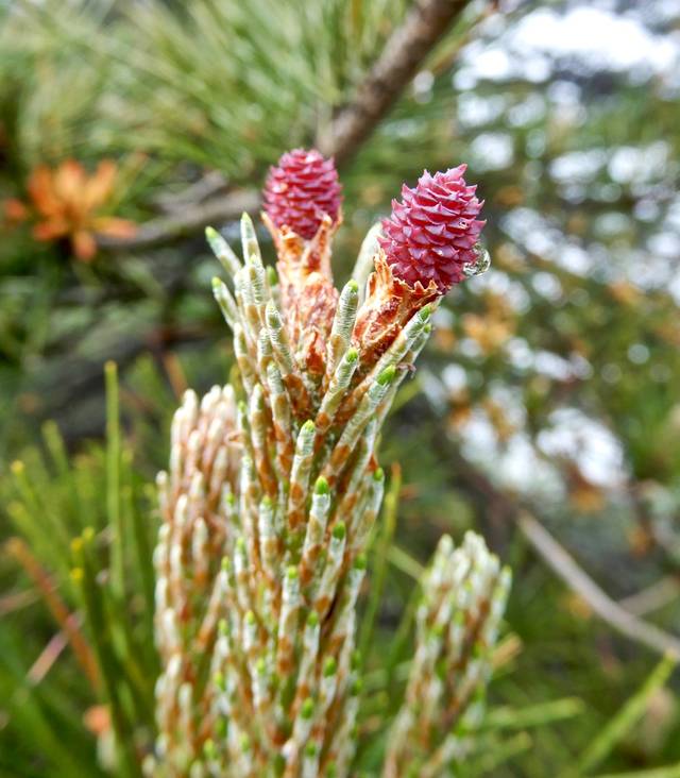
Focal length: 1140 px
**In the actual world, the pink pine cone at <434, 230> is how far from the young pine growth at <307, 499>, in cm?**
3.2cm.

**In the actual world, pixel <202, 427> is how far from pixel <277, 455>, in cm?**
1.9cm.

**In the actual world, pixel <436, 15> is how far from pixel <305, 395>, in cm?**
6.8cm.

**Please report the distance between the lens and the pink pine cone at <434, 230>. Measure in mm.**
107mm.

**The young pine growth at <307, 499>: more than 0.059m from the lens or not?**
Yep.

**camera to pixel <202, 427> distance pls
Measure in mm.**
135mm.

